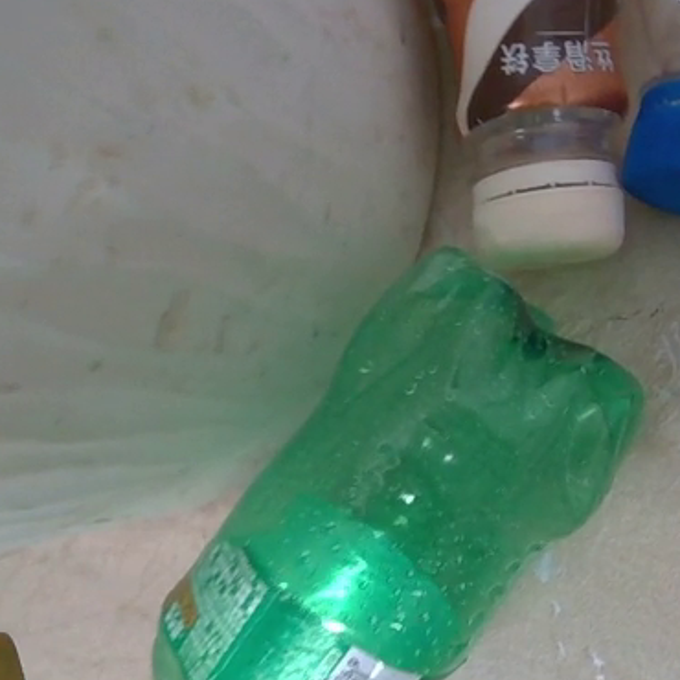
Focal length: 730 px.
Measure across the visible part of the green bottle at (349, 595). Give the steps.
True span ≈ 5.2 cm
Edge pixels: (232, 511), (450, 669)
Span in pixels = √((450 − 232)² + (669 − 511)²) = 269 px
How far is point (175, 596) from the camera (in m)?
0.151
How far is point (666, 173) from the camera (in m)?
0.142
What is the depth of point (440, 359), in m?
0.133
